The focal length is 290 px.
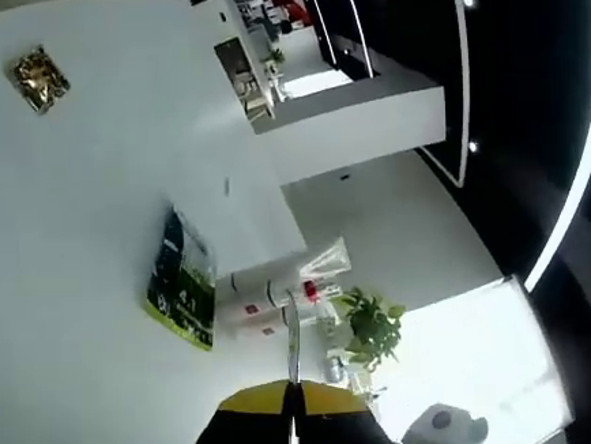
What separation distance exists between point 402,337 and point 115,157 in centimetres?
266.4

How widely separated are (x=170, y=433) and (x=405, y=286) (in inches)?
109.72

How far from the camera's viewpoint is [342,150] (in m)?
2.929

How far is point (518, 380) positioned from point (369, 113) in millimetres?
2947

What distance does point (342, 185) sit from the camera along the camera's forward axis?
11.957 ft

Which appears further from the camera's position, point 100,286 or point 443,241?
point 443,241

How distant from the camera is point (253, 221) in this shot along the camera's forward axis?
0.687m

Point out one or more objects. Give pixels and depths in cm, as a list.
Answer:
- potted plant (371, 324): 110.9 cm
- bottles (275, 292): 34.9 cm

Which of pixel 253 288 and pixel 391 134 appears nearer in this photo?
pixel 253 288

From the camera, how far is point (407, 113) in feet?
8.768

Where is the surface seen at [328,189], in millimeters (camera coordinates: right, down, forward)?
(425, -411, 3650)

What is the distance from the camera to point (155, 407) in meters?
0.182

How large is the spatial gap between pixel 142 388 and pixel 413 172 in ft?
12.586

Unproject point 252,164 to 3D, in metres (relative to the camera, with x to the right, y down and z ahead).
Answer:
(-0.132, -0.180, 0.873)

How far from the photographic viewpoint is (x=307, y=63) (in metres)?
5.131

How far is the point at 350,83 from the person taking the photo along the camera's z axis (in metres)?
2.958

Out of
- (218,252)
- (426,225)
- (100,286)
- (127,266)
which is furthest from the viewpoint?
(426,225)

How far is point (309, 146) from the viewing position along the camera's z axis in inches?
112.40
